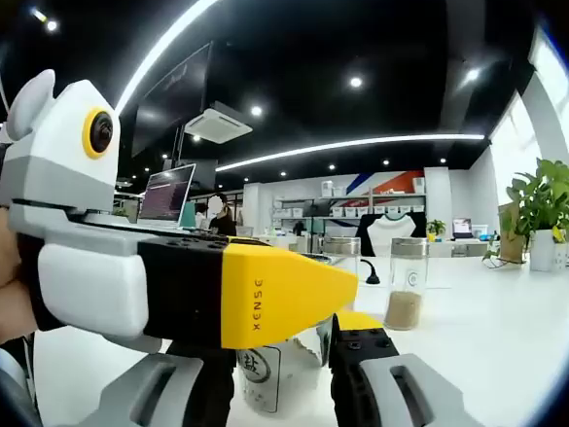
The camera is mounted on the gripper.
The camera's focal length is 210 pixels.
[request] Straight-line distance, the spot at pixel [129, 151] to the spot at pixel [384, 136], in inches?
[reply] approximately 226.5 inches
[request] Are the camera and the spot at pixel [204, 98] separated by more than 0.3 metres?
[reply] yes
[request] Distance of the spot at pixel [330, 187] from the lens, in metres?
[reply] approximately 5.440 metres
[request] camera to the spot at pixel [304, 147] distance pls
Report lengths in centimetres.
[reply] approximately 427.7 centimetres
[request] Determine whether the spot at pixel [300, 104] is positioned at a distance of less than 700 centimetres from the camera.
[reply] yes
